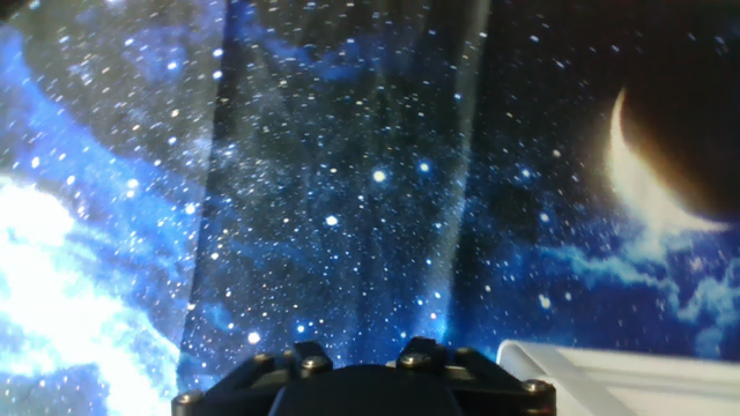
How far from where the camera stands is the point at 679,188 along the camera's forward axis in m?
0.463

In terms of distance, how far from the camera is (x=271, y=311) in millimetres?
458

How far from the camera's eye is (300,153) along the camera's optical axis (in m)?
0.459

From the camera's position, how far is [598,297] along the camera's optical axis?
1.512ft

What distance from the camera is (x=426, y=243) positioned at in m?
0.459

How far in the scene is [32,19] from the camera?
46.6 cm

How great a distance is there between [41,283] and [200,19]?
0.271 m

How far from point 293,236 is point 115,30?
0.790ft

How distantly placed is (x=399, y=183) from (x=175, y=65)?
0.223m

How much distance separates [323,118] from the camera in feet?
1.509

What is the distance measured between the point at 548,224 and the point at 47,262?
0.441 metres

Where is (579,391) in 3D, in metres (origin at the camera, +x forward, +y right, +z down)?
(0.330, 0.130, 0.119)

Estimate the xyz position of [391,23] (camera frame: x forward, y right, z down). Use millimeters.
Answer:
(463, 16, -158)

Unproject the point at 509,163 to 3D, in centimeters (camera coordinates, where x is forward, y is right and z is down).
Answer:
(46.1, 12.0, -3.5)

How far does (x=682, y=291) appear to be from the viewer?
46.1 cm

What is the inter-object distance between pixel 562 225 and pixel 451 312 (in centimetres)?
12.4

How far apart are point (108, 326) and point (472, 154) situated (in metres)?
0.353

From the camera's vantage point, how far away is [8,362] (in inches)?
18.07
